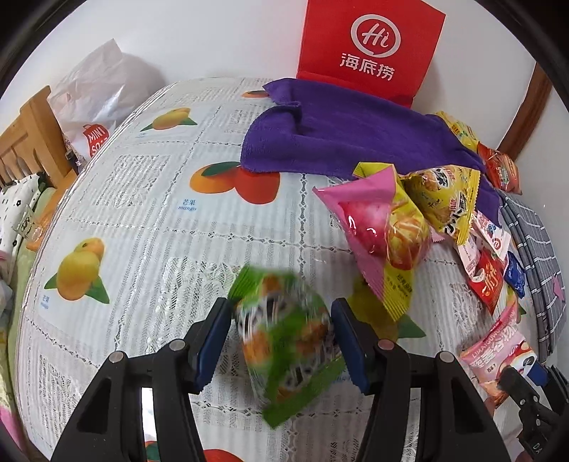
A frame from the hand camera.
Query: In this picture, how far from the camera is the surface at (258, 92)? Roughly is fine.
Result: 0.32 m
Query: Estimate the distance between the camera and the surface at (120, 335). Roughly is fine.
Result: 0.11 m
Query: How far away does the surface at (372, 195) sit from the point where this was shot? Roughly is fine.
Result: 0.13 m
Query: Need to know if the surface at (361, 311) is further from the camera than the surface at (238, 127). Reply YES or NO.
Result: NO
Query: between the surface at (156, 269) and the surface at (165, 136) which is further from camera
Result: the surface at (165, 136)
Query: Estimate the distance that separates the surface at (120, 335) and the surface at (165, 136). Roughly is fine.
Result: 0.23 m
